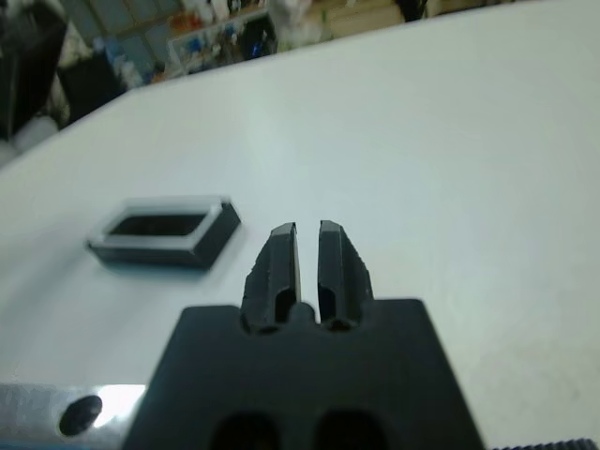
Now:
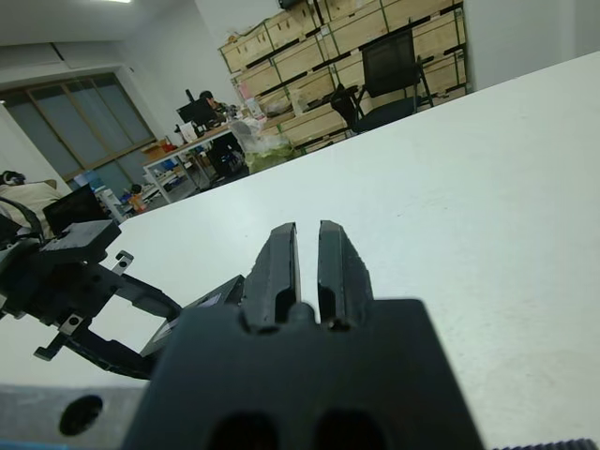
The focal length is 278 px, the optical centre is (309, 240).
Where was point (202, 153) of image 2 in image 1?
[234, 35]
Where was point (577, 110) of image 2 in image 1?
out of view
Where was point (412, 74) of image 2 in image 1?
out of view
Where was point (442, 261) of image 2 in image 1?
[469, 190]
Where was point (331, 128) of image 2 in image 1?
hidden
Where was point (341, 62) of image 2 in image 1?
out of view
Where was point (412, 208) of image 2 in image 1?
[452, 119]
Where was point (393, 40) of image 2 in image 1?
out of view
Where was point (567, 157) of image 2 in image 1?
out of view
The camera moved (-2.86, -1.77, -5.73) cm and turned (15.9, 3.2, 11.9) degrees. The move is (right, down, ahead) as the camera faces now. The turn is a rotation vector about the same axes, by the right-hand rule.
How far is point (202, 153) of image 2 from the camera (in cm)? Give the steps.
Same point in image 1: (234, 35)
Lens distortion: small
With the camera's turn undone = (234, 35) rotated by (-15.9, -3.2, -11.9) degrees = (200, 151)
Shift in x = 200 − 202 = -2 px, too small to triangulate
Estimated depth ≈ 405.6 cm
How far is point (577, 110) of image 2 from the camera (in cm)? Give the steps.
Same point in image 1: out of view, so can't triangulate
Estimated depth ≈ 34.4 cm
